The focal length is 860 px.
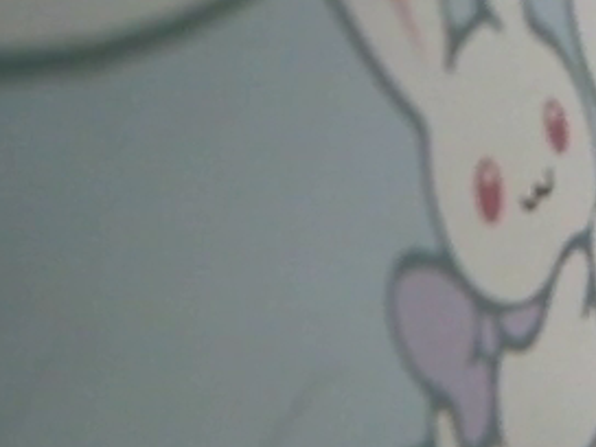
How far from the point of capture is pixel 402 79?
0.190 feet

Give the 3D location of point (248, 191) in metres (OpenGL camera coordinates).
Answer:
(-0.003, 0.002, -0.052)

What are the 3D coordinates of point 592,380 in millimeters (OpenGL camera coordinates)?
(25, -13, -69)

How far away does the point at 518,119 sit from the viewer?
0.064 meters

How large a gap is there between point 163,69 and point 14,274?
14mm

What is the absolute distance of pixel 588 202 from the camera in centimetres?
6.9

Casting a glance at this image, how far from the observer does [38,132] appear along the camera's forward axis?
0.147 feet

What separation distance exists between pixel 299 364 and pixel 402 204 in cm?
1.3

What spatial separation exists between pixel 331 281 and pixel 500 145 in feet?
0.059

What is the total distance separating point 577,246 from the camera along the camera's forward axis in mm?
68

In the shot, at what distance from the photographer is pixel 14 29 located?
0.044 metres

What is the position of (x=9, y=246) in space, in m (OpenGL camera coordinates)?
(-0.014, -0.001, -0.043)

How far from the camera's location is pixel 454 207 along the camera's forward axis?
0.197 feet

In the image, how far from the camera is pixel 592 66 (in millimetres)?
70

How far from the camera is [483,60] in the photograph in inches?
2.45

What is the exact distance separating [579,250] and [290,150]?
1.12 inches
